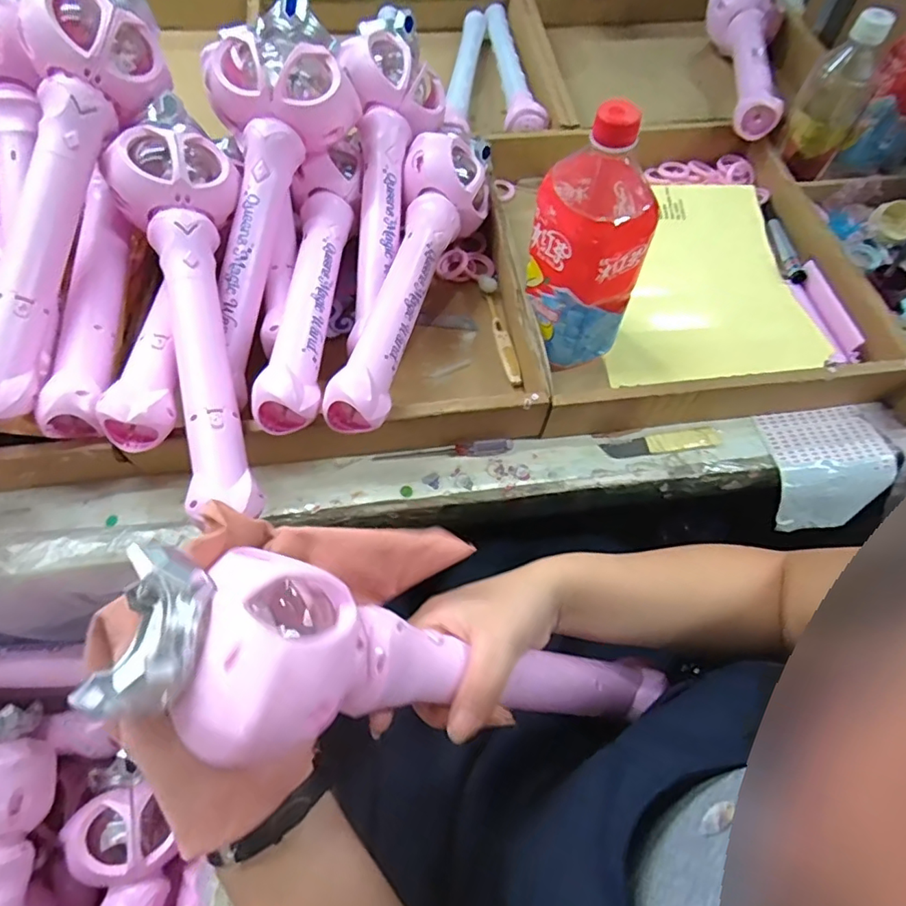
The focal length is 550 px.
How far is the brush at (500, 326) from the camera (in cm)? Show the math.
Edges: (485, 275), (516, 388)
Real span across the view ≈ 11.6 cm
Apparent span = √((516 − 485)² + (388 − 275)²) = 117 px
Depth = focal length × real span ÷ apparent span = 550 × 11.6 ÷ 117 = 54.5 cm
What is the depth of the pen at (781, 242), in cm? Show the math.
Edges: (763, 203), (798, 284)
Real span across the view ≈ 9.8 cm
Apparent span = √((798 − 763)² + (284 − 203)²) = 88 px
Depth = focal length × real span ÷ apparent span = 550 × 9.8 ÷ 88 = 61.2 cm
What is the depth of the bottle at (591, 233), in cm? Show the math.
Edges: (613, 98), (571, 368)
Real span across the view ≈ 22.8 cm
Apparent span = √((613 − 571)² + (368 − 98)²) = 273 px
Depth = focal length × real span ÷ apparent span = 550 × 22.8 ÷ 273 = 45.9 cm
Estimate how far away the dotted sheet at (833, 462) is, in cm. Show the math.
Edges: (769, 454), (898, 454)
Real span across the view ≈ 12.1 cm
Apparent span = 898 − 769 = 129 px
Depth = focal length × real span ÷ apparent span = 550 × 12.1 ÷ 129 = 51.6 cm
